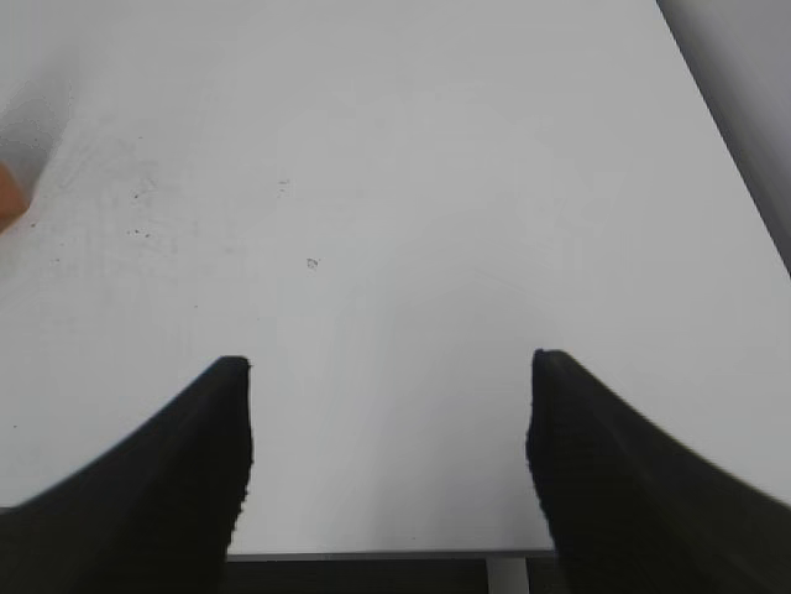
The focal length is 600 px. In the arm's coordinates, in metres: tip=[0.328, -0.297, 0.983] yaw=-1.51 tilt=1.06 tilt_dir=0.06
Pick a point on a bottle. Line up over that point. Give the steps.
Bottle: pixel (9, 194)
Spot straight below the gripper: (388, 590)
Gap right in the picture: about -0.267 m
Gap up in the picture: about 0.257 m
Picture right, in the arm's axes = (cos(yaw), sin(yaw)) = (cos(-1.51), sin(-1.51)) = (0.061, -0.998)
Picture up, in the arm's axes = (-sin(yaw), cos(yaw)) = (0.998, 0.061)
Move = gap right * picture right + gap up * picture up = -0.267 * (0.061, -0.998) + 0.257 * (0.998, 0.061) = (0.240, 0.282) m
Goal = tip + move = (0.328, -0.297) + (0.240, 0.282) = (0.568, -0.015) m
Distance to move = sqrt(0.240^2 + 0.282^2) = 0.370 m
Lined up to begin with (within 0.02 m)? 0.370 >= 0.02, so no
